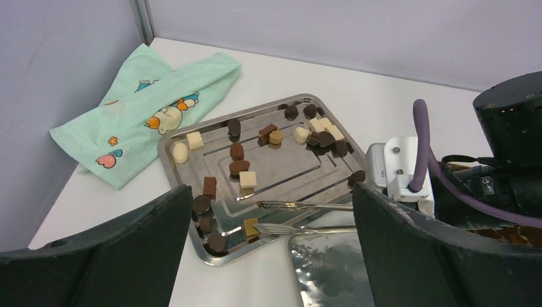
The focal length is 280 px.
### How far back from the lens is the spot at pixel <81, 73>? (in cm) Format: JSON
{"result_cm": 48.6}

### How far back from the lens is the spot at pixel <378, 242>? (in cm) Format: JSON
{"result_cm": 11.1}

### How far back from the lens is the spot at pixel <265, 20>? (in cm) Format: JSON
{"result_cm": 64.1}

### How far back from the lens is the spot at pixel <391, 157>? (in cm) Format: JSON
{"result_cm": 22.3}

### How far back from the lens is the spot at pixel <107, 160>? (in cm) Format: JSON
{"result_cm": 43.0}

### How far back from the lens is the spot at pixel <412, 238>? (in cm) Format: JSON
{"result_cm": 8.4}

### Give the depth of the spot at pixel <170, 204> relative to the camera. (in cm) Format: JSON
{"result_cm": 11.6}

